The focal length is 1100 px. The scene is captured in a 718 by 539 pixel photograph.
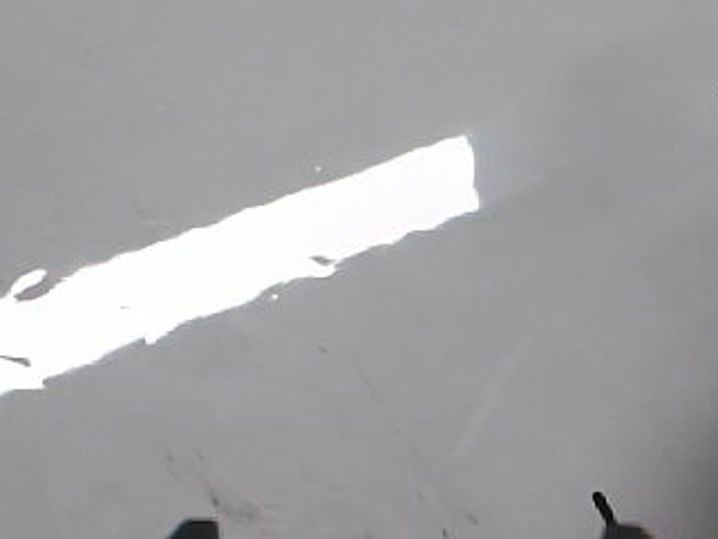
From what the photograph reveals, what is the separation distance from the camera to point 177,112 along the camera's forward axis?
28.0cm

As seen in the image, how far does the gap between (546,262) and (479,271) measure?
0.02 m

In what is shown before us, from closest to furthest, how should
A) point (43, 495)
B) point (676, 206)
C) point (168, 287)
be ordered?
1. point (43, 495)
2. point (168, 287)
3. point (676, 206)

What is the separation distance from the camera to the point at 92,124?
0.898ft

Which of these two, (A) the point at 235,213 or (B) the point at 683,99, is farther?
(B) the point at 683,99

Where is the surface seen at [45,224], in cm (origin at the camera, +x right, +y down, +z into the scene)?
(-7.2, -1.0, 26.0)

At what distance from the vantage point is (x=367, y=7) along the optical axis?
0.31 metres

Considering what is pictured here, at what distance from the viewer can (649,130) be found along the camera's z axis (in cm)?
31.1

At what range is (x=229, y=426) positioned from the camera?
247mm

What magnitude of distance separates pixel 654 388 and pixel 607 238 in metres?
0.04

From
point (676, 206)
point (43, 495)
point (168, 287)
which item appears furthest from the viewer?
point (676, 206)

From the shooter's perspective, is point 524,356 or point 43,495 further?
point 524,356

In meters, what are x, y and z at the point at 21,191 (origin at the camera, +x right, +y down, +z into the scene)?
(-0.078, -0.018, 0.262)

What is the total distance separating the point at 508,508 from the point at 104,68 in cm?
14.7

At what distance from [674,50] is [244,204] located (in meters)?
0.14

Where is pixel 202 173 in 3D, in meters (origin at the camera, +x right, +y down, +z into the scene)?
(-0.038, -0.024, 0.274)

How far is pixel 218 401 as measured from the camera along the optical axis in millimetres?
249

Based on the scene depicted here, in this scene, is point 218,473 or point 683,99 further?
point 683,99

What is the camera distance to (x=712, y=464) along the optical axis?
0.27 metres

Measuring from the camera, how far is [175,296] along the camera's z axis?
258mm

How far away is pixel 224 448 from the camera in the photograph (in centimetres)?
24.5

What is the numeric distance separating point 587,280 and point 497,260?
25 mm

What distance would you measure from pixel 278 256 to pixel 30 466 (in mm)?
74
